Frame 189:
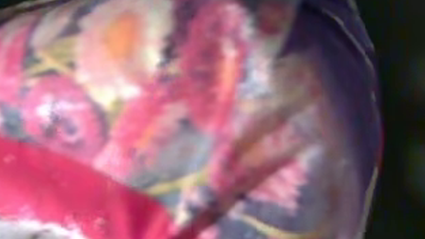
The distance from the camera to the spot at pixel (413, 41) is 3.5 inches.
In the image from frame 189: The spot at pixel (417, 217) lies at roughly 3.8 inches from the camera.
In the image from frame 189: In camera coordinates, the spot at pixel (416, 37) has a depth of 3.5 inches.
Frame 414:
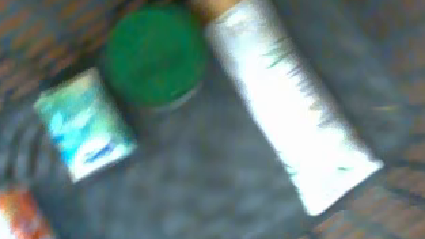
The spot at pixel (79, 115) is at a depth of 14.5 inches.
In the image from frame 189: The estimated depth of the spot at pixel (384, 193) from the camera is 3.9 inches.
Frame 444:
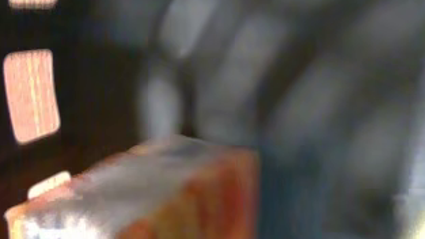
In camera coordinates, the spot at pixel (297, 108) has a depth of 3.9 inches.
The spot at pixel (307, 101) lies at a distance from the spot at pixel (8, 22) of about 2.5 inches.
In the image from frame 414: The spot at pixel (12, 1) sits 10.3 inches from the camera.
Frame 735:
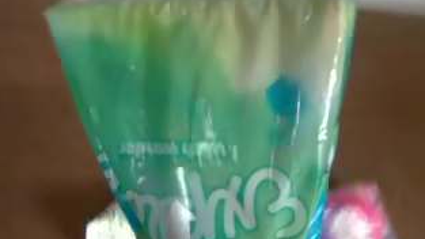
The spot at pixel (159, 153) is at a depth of 3.0 inches.
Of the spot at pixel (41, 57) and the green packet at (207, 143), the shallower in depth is the green packet at (207, 143).
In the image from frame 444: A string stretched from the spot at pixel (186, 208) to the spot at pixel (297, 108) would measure 1.5 inches.
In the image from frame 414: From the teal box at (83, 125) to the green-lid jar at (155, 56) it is 3.8 inches.
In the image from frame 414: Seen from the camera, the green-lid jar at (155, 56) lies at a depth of 12.3 inches.
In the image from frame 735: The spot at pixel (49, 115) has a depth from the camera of 19.5 inches.
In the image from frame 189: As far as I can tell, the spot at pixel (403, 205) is 3.9 inches from the camera.
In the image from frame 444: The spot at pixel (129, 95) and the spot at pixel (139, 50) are 0.5 inches apart.
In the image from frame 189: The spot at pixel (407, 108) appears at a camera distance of 3.6 inches.
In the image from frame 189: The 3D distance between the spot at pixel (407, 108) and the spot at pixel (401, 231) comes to 1.2 inches.
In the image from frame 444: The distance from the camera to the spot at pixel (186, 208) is 3.1 inches.
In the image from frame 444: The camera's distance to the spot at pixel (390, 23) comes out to 3.5 inches.
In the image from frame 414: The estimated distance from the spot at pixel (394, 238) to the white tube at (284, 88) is 5.5 inches.
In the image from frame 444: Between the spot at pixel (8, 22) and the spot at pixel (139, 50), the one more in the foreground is the spot at pixel (8, 22).
